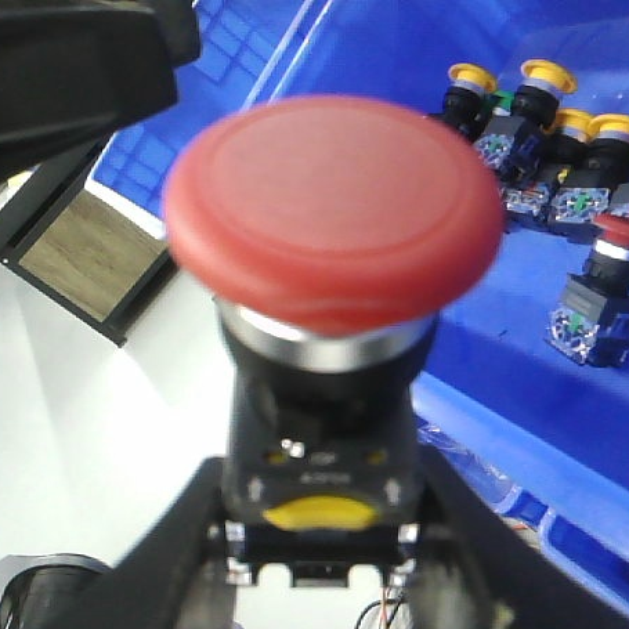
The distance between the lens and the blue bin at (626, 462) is 0.350 m.
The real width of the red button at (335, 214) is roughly 0.038 m.
